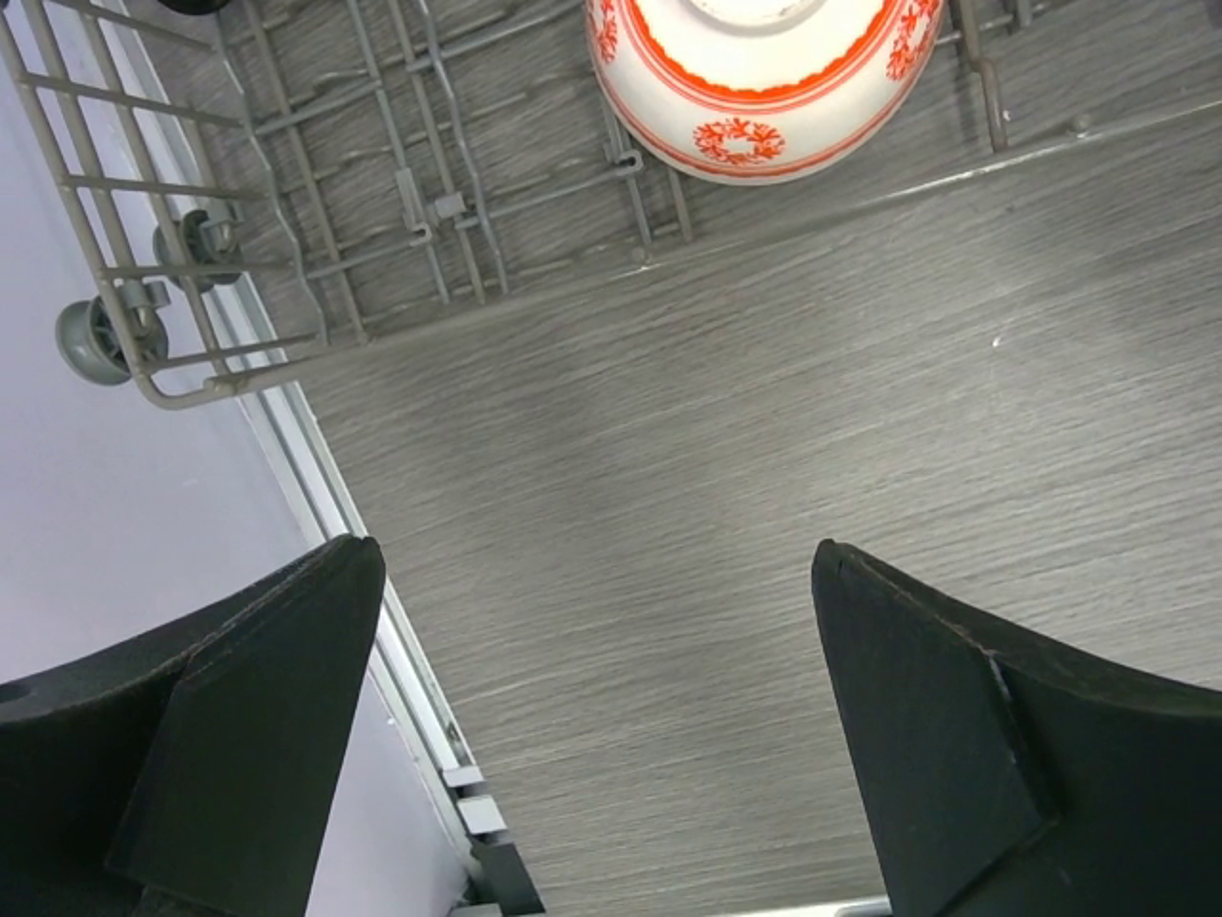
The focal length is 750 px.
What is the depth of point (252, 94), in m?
0.29
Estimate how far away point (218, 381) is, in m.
0.23
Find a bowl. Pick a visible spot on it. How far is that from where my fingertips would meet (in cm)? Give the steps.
Where the fingertips would meet: at (595, 554), depth ≈ 14.9 cm
Bowl: at (739, 90), depth ≈ 21.0 cm
Forward = object depth − fingertip depth = 21.0 − 14.9 = 6.1 cm
Right of the fingertips ≈ 3.9 cm
Down from the fingertips ≈ -12.3 cm
Straight-line distance = √(forward² + right² + down²) = √(6.1² + 3.9² + (-12.3)²) = 14.3 cm
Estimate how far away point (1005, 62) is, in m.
0.23
